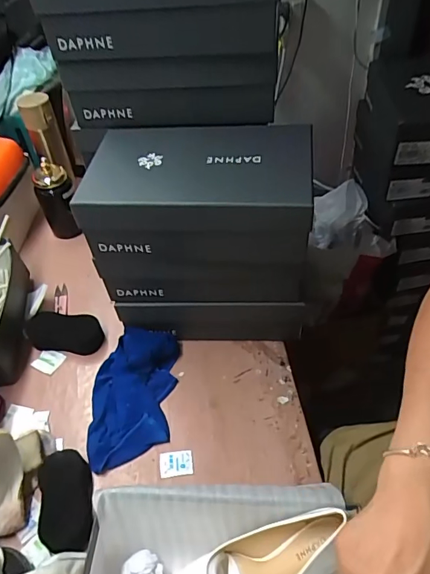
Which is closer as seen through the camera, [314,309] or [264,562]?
[264,562]

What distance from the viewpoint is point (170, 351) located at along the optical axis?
2.325ft

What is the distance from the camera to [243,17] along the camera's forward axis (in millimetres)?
555

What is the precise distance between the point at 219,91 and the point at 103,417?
1.623ft

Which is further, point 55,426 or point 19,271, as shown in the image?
point 19,271

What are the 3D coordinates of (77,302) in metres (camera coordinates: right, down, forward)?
(-0.256, 0.030, 0.822)

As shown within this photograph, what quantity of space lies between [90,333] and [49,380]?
0.103 metres

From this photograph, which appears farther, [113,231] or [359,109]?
[359,109]

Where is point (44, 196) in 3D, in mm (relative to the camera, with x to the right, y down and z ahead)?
(-336, -175, 888)

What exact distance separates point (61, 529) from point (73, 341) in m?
0.310

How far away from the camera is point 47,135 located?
922 millimetres

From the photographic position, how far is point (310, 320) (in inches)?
43.54

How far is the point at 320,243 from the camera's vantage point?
1.012 m

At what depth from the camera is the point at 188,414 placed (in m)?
0.661

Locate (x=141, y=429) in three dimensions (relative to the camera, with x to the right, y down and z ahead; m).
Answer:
(-0.108, 0.211, 0.637)

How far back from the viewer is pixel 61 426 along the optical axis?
2.151ft

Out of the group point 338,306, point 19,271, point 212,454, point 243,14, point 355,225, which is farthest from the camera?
point 338,306

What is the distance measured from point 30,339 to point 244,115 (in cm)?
50.2

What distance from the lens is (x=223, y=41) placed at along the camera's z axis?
59.6 cm

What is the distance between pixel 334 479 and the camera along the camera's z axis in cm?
58.0

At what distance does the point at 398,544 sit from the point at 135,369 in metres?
0.485

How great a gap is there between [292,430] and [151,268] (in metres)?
0.309

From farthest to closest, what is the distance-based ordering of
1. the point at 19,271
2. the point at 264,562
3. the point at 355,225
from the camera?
the point at 355,225 > the point at 19,271 > the point at 264,562
